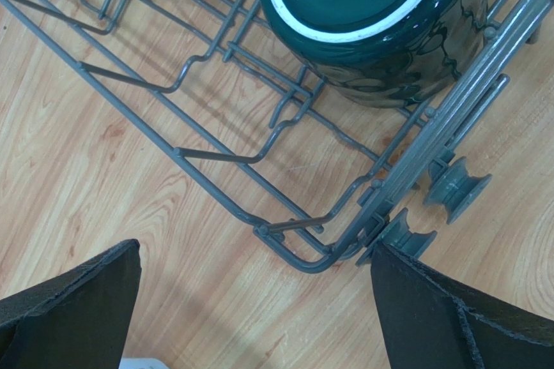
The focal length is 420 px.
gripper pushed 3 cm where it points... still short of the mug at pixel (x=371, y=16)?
Yes

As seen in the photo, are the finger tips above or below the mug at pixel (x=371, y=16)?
Below

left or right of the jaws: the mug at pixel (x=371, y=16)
Right

